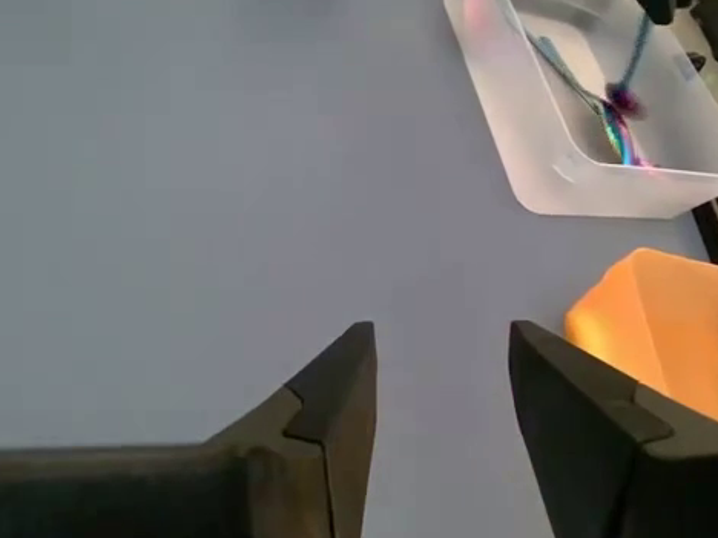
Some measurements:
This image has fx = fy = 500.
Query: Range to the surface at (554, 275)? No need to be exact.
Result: 33 cm
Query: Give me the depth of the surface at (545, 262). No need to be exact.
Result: 33 cm
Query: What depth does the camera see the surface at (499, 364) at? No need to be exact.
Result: 28 cm
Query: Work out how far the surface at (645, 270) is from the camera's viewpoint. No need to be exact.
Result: 28 cm
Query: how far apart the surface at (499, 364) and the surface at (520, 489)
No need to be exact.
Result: 7 cm
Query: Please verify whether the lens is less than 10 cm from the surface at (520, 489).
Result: no
